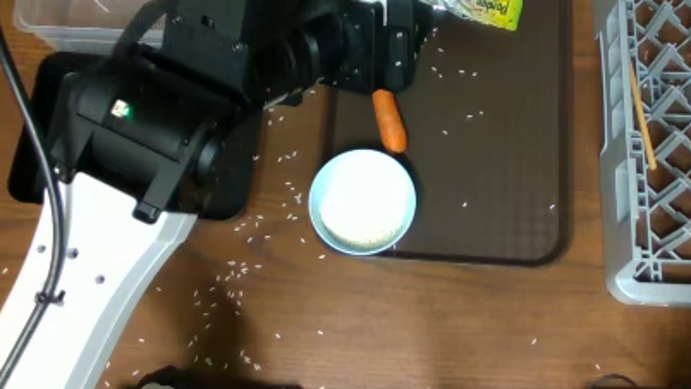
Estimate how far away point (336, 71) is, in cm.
54.0
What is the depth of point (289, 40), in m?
0.480
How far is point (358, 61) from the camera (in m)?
0.527
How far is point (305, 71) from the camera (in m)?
0.493
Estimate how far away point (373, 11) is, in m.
0.507
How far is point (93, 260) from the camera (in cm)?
38.0
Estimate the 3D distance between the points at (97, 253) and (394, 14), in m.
0.249
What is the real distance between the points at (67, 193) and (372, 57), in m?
0.212
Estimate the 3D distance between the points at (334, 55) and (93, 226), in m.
0.196
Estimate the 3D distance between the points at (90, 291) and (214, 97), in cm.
11.1
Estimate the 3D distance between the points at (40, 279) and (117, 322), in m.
0.048
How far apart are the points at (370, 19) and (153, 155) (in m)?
0.182
